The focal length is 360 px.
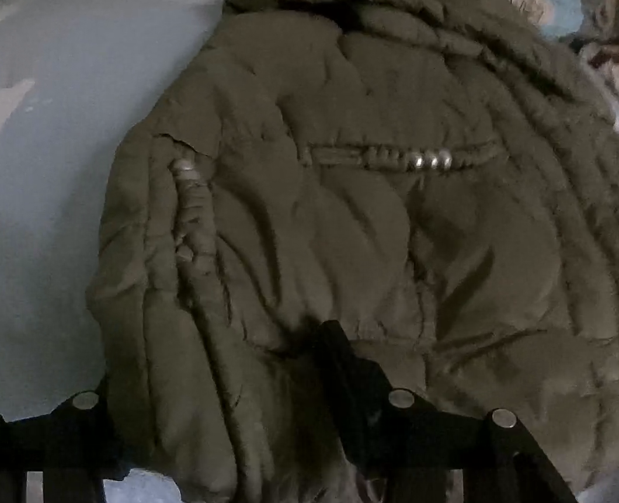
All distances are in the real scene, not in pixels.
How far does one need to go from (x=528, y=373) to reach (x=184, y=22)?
41.4 centimetres

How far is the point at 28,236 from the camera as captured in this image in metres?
0.148

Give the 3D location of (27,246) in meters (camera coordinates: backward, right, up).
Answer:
(-0.144, -0.145, 0.001)

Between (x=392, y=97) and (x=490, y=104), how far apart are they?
0.093 m

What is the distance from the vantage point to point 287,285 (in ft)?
0.381

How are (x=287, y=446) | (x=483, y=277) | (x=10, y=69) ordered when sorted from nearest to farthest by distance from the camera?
(x=287, y=446), (x=483, y=277), (x=10, y=69)

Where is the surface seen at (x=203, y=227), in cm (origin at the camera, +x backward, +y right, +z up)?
(-11.9, -3.6, 0.8)

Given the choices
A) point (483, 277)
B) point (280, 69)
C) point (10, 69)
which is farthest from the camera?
point (10, 69)

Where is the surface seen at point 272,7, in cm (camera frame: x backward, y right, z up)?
(-25.7, -2.3, 20.9)

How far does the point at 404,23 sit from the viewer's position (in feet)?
0.828

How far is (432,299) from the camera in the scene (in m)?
0.137

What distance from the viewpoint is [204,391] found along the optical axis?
0.284 ft

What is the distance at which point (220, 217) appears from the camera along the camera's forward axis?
0.412 feet

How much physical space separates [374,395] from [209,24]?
0.377 m

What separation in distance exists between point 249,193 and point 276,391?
73 mm

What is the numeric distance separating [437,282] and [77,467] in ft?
0.443

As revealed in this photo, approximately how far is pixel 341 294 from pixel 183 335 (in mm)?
55

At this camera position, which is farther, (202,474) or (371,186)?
(371,186)

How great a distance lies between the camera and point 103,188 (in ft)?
0.569

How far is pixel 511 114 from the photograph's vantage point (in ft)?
0.741

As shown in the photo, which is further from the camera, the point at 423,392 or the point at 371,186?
the point at 371,186

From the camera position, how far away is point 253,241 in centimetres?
12.3

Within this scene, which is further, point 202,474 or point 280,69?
point 280,69
